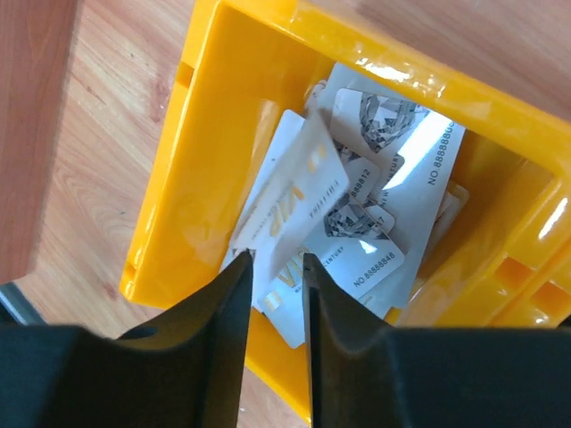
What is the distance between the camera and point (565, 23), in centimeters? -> 13.2 centimeters.
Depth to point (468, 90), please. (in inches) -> 3.4 inches.
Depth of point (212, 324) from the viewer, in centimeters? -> 8.1 centimeters.
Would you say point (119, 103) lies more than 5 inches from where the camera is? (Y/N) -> Y.
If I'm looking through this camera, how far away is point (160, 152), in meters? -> 0.138 meters.
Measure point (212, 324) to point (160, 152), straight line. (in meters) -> 0.079 meters.
